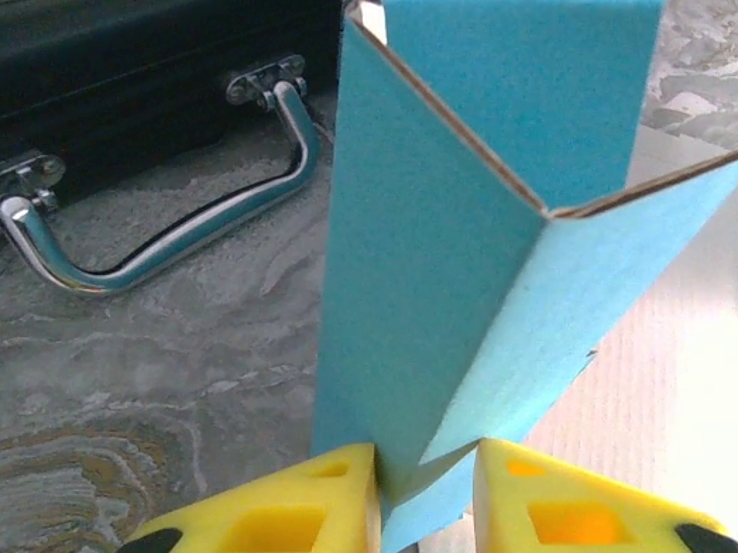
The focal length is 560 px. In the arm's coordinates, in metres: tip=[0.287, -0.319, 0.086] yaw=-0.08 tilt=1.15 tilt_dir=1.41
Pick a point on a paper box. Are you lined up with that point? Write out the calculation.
Paper box: at (438, 250)
Spot straight below the gripper: (423, 472)
Gap right in the picture ≈ -0.007 m (measured in the arm's xy plane; from this camera angle, the point appears right of the landing spot)
Gap up in the picture ≈ 0.008 m
Picture right, in the arm's axes = (cos(yaw), sin(yaw)) = (cos(-0.08), sin(-0.08)) = (0.997, -0.080)
Picture up, in the arm's axes = (-sin(yaw), cos(yaw)) = (0.080, 0.997)
Move = gap right × picture right + gap up × picture up = -0.007 × (0.997, -0.080) + 0.008 × (0.080, 0.997) = (-0.006, 0.009) m
Target = tip + move = (0.287, -0.319) + (-0.006, 0.009) = (0.281, -0.310) m
Distance to move = √((-0.006)² + 0.009²) = 0.011 m
Lined up (within 0.02 m)? 0.011 < 0.02, so yes
